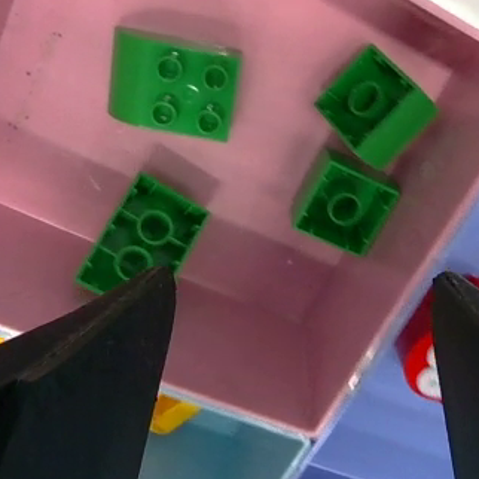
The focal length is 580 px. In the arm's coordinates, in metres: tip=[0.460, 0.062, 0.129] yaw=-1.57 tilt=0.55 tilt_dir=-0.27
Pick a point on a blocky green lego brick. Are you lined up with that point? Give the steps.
Blocky green lego brick: pixel (377, 109)
Spot straight below the gripper: (269, 173)
Gap right in the image ~ 0.038 m
Gap up in the image ~ 0.031 m
Image right, in the arm's axes = (cos(yaw), sin(yaw)) = (cos(-1.57), sin(-1.57)) = (0.001, -1.000)
Image up, in the arm's axes = (-sin(yaw), cos(yaw)) = (1.000, 0.001)
Move = gap right * image right + gap up * image up = 0.038 * (0.001, -1.000) + 0.031 * (1.000, 0.001) = (0.031, -0.038) m
Target = tip + move = (0.460, 0.062) + (0.031, -0.038) = (0.491, 0.024) m
Length of the move = sqrt(0.031**2 + (-0.038)**2) = 0.049 m
Lined up (within 0.02 m)? 0.049 >= 0.02, so no
